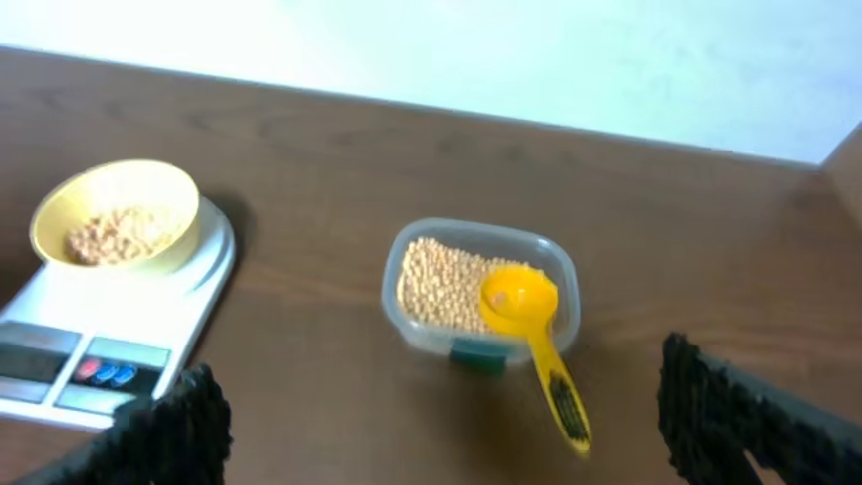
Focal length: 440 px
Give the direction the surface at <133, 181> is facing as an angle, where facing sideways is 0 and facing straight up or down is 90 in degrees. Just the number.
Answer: 27
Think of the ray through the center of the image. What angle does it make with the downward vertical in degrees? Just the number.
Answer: 40
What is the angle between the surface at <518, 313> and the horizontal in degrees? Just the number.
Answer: 26
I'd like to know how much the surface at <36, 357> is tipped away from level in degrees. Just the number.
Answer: 8
